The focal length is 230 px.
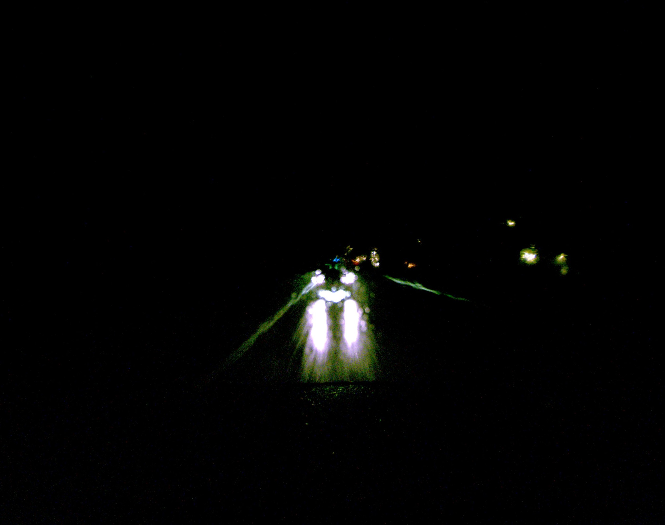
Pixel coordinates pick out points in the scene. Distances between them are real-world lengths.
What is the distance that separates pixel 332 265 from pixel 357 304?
3738mm

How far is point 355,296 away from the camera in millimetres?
11345

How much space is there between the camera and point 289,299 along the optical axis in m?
9.95

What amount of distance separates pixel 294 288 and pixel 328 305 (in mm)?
3404

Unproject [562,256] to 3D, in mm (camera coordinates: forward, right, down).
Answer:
(70437, 69006, -2551)

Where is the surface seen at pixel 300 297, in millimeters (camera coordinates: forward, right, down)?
(11009, -1583, 1519)

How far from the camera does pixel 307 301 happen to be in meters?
10.3

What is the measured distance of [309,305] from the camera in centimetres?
928

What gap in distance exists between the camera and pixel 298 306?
9.12 m

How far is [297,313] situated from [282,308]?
25.7 inches

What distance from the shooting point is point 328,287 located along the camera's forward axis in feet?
34.9

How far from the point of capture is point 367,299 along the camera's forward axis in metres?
10.2

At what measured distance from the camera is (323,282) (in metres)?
11.1

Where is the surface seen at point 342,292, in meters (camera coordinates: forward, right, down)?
(10.67, 0.39, 1.25)

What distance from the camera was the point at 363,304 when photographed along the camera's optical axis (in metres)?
9.17
